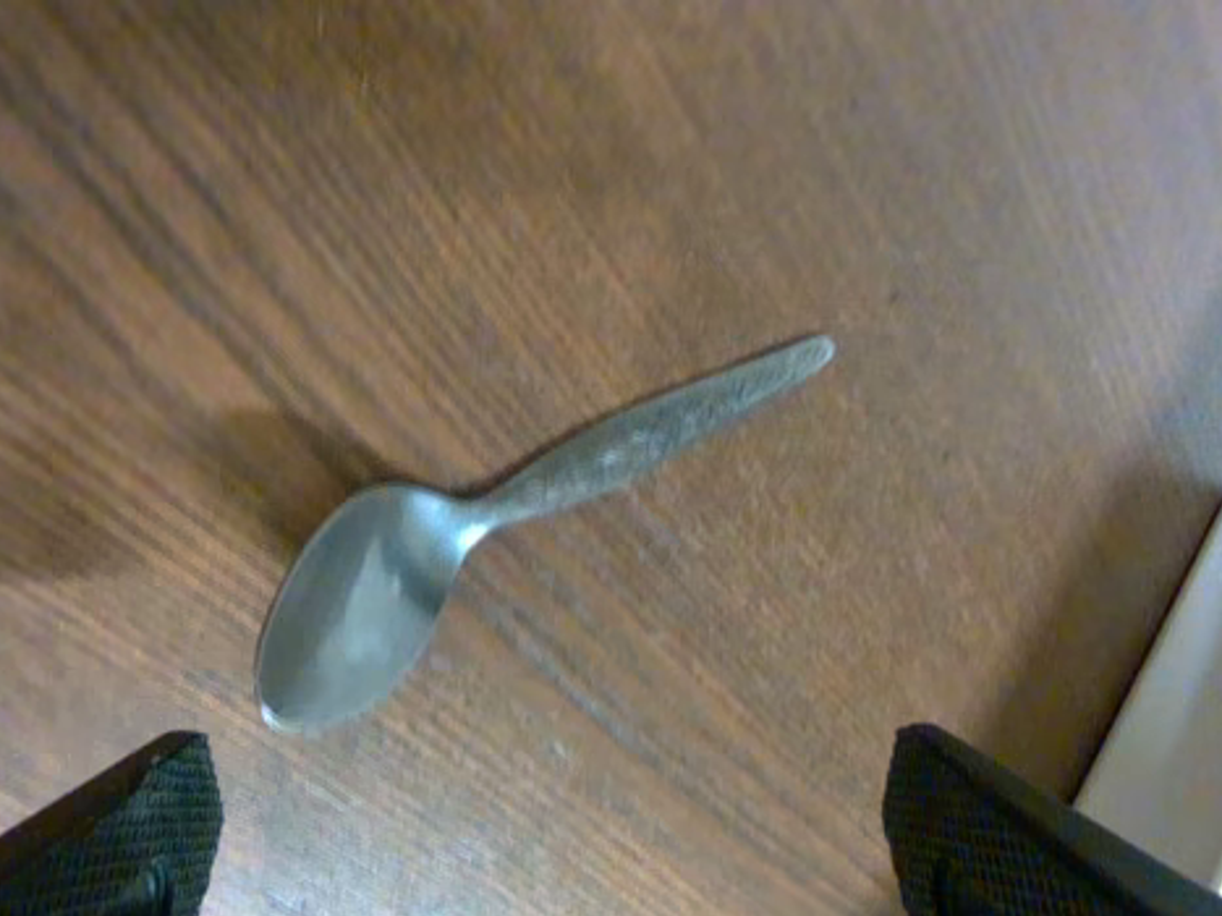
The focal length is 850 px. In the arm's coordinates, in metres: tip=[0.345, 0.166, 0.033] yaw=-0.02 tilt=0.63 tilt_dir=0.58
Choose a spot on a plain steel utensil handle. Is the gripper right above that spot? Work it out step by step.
Plain steel utensil handle: at (639, 435)
Going straight down, the gripper lands at: (404, 658)
Gap right in the picture ≈ 0.047 m
Gap up in the picture ≈ 0.033 m
Picture right, in the arm's axes = (cos(yaw), sin(yaw)) = (cos(-0.02), sin(-0.02)) = (1.000, -0.020)
Picture up, in the arm's axes = (-sin(yaw), cos(yaw)) = (0.020, 1.000)
Move = gap right × picture right + gap up × picture up = 0.047 × (1.000, -0.020) + 0.033 × (0.020, 1.000) = (0.048, 0.032) m
New position = tip + move = (0.345, 0.166) + (0.048, 0.032) = (0.393, 0.198) m
Distance to move = √(0.048² + 0.032²) = 0.058 m
Lined up (within 0.02 m)? 0.058 ≥ 0.02, so no
